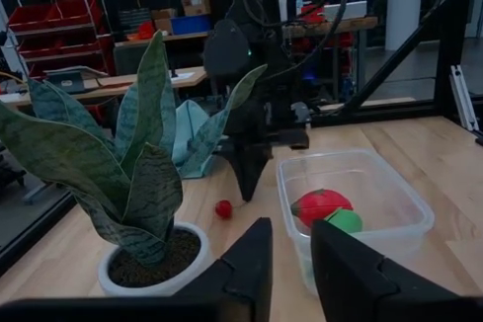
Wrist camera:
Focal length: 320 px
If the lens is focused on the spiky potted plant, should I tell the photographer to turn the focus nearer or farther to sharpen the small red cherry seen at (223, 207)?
Farther
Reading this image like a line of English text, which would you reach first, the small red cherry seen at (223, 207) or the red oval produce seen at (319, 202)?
The small red cherry
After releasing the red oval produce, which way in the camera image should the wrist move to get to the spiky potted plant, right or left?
Left
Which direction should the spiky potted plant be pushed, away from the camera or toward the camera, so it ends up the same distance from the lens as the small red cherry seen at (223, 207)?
Away from the camera
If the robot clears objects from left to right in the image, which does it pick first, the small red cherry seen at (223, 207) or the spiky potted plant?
The spiky potted plant
